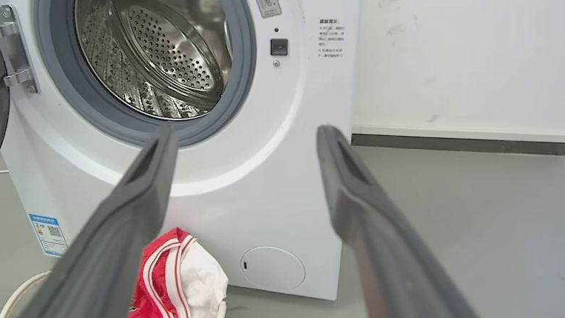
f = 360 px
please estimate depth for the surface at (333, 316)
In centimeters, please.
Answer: It's about 68.0 cm away.
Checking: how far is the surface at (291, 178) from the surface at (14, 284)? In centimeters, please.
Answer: They're about 64.1 cm apart.
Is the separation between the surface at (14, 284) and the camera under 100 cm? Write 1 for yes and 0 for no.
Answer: 1
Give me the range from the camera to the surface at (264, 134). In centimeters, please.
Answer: 51.9 cm or so.
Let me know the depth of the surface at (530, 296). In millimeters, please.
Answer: That's 716 mm.
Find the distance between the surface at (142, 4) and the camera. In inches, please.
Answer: I'd say 31.2 in.
